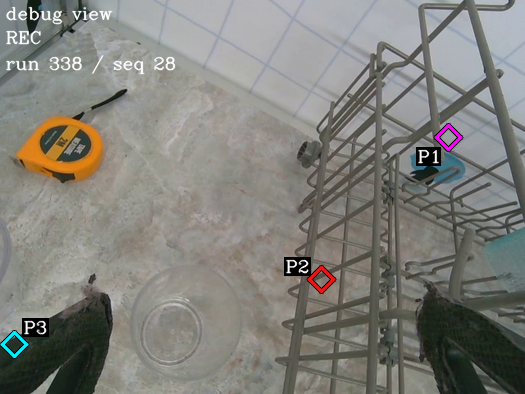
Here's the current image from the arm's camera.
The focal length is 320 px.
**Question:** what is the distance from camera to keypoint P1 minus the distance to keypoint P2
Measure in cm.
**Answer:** around 10.1 centimeters

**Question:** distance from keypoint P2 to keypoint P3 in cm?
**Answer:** around 31.6 centimeters

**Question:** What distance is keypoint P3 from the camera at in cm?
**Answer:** around 6.4 centimeters

